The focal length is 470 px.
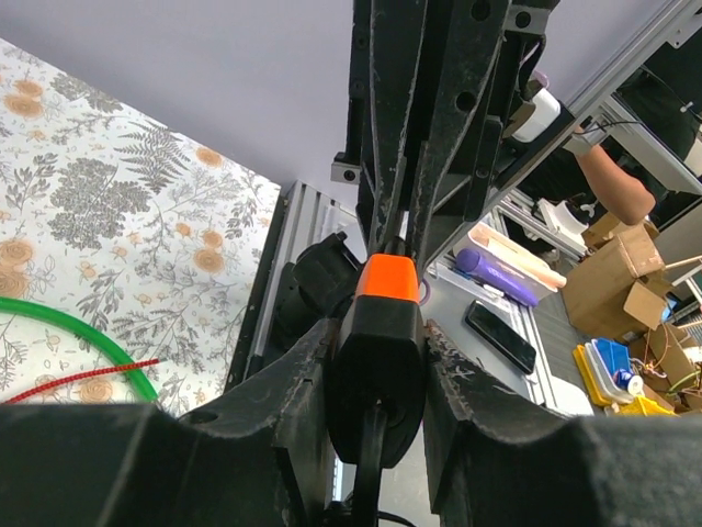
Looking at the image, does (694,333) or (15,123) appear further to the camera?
(694,333)

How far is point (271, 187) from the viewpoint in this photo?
803mm

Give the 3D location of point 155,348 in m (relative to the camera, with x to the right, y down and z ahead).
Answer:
(-0.206, 0.090, 0.511)

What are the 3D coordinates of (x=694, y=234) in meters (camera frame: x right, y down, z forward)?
(3.268, -0.277, 4.233)

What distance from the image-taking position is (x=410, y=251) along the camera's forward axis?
0.163m

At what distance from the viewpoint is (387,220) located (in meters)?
0.169

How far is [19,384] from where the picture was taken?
1.390ft

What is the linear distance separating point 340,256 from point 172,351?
20.8 cm

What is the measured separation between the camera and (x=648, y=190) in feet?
4.114

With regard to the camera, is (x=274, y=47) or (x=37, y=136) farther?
(x=274, y=47)

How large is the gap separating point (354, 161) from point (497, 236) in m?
0.858

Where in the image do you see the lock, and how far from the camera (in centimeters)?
(385, 329), 10.5 centimeters

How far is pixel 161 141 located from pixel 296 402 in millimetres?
728

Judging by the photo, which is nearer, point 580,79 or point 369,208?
point 369,208

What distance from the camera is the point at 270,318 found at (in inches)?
24.27

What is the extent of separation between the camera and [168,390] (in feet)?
1.604

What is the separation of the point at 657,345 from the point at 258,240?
10.791ft

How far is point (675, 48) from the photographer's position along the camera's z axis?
75.8 centimetres
